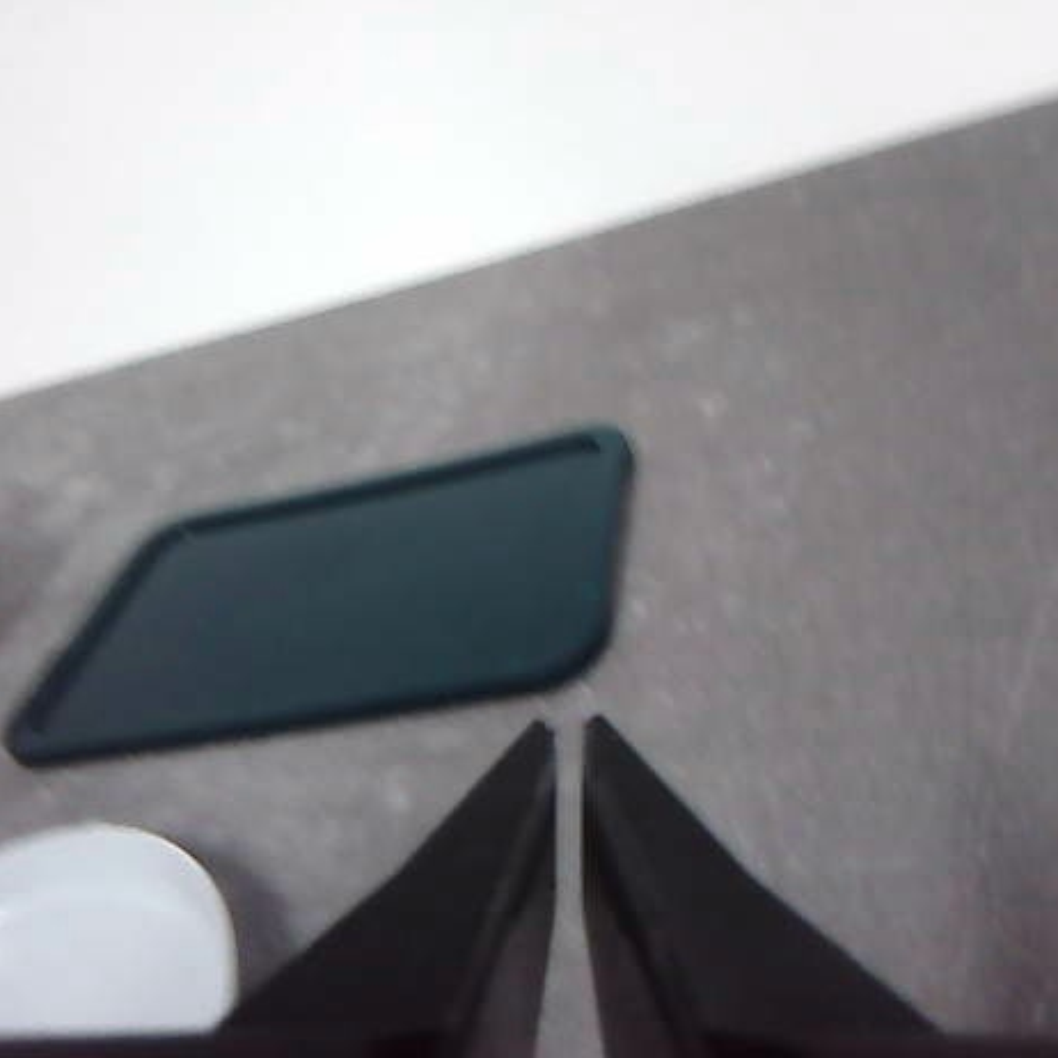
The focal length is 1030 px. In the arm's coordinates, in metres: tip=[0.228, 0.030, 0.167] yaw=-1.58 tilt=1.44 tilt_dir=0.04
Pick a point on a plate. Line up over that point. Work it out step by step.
Plate: pixel (79, 926)
Where the gripper would land: below the picture
Offset right in the picture ~ -0.217 m
Offset up in the picture ~ 0.133 m
Picture right, in the arm's axes = (cos(yaw), sin(yaw)) = (cos(-1.58), sin(-1.58)) = (-0.009, -1.000)
Picture up, in the arm's axes = (-sin(yaw), cos(yaw)) = (1.000, -0.009)
Move = offset right * picture right + offset up * picture up = -0.217 * (-0.009, -1.000) + 0.133 * (1.000, -0.009) = (0.135, 0.216) m
Target = tip + move = (0.228, 0.030) + (0.135, 0.216) = (0.363, 0.246) m
Distance to move = sqrt(0.135**2 + 0.216**2) = 0.255 m
Lined up already (within 0.02 m)? 0.255 >= 0.02, so no
